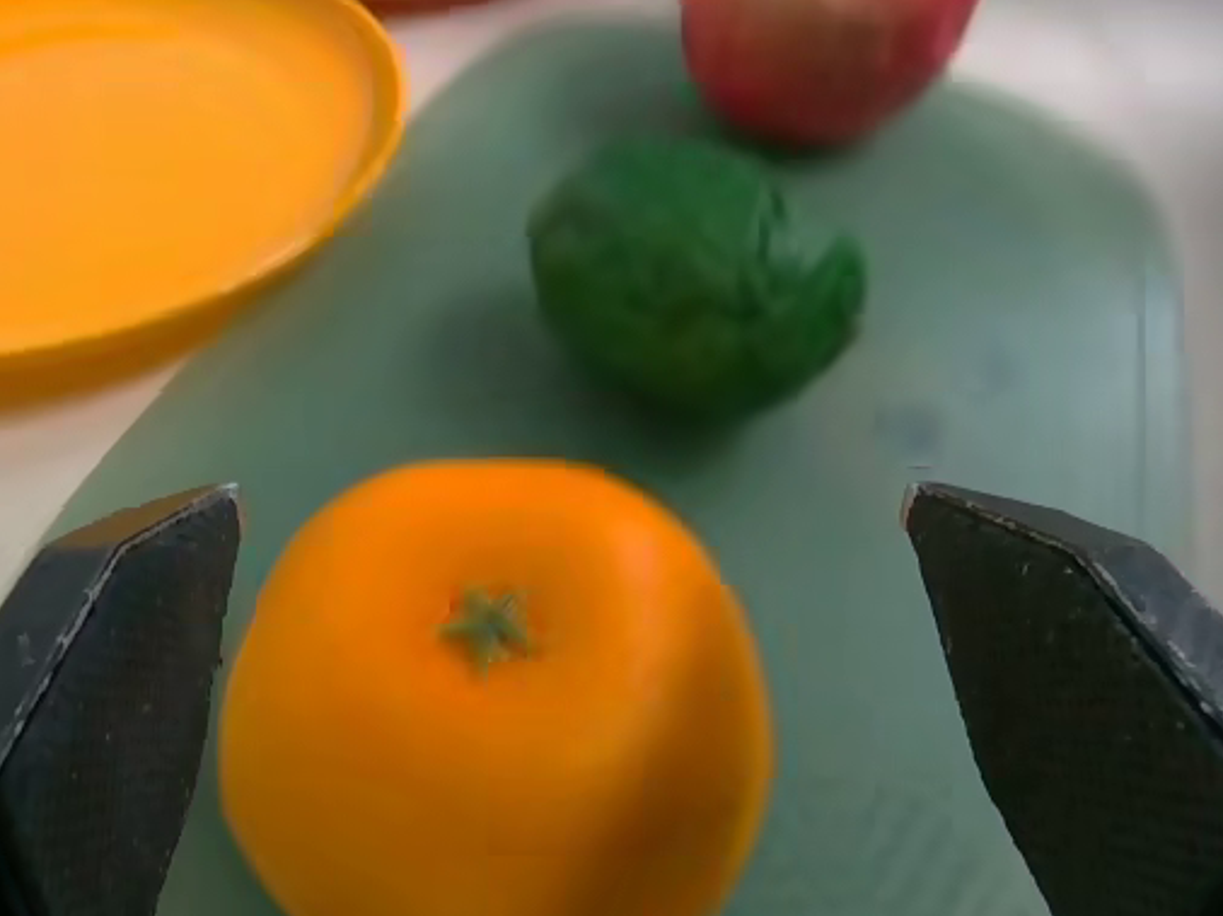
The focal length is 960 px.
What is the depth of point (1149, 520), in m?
0.199
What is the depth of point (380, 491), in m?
0.129
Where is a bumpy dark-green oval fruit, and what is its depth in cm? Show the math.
Position in the image: (690, 283)
Edge pixels: (572, 174), (806, 380)
Size in the image = √((806 − 572)² + (380 − 174)²) = 312 px
True size ≈ 6.1 cm
Depth = focal length × true size / size in the image = 960 × 6.1 / 312 = 18.8 cm
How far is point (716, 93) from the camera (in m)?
0.263
